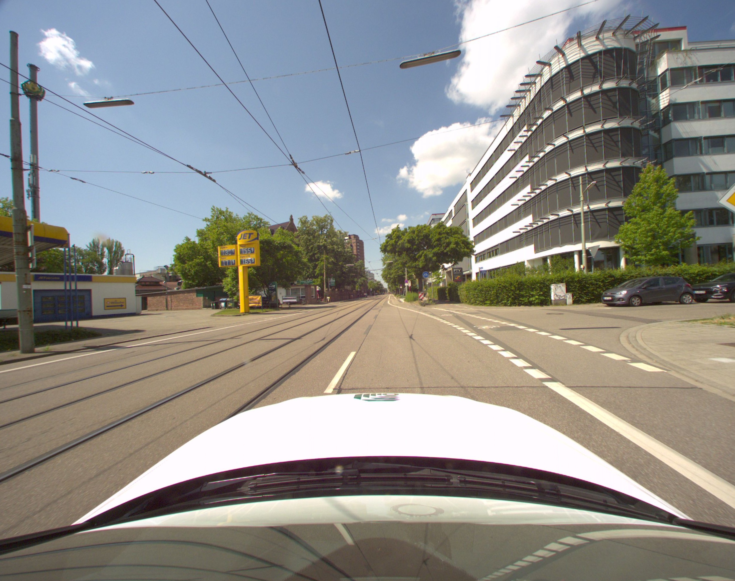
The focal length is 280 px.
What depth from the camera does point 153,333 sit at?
1453cm

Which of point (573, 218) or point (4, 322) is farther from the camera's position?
point (573, 218)

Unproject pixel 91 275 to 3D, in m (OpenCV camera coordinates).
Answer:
(-28.97, -1.34, 28.31)

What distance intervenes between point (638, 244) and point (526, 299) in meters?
9.16

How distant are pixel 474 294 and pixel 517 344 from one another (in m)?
15.7

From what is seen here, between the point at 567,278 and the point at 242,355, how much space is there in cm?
1886

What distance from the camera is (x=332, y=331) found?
11.6 metres

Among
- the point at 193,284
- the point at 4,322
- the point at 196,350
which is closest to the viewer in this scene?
the point at 196,350

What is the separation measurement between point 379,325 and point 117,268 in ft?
328

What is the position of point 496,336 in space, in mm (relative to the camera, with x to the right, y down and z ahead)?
(3814, 1423, 8433)

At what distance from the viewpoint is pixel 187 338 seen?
1174cm

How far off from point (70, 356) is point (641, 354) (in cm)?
1591

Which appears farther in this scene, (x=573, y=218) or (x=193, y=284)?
(x=193, y=284)

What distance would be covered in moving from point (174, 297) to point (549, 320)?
51.6 metres

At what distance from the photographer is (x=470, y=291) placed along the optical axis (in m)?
23.0

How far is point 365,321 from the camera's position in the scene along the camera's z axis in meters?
15.0

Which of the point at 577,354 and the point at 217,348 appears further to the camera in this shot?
the point at 217,348

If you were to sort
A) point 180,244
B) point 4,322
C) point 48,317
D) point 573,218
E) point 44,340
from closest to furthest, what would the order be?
point 44,340 < point 4,322 < point 573,218 < point 48,317 < point 180,244

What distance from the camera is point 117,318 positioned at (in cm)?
2932

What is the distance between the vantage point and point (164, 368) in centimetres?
646

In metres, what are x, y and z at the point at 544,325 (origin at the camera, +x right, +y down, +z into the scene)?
(6.11, 1.29, 9.79)

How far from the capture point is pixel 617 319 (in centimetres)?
1029

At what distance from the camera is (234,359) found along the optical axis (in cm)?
689
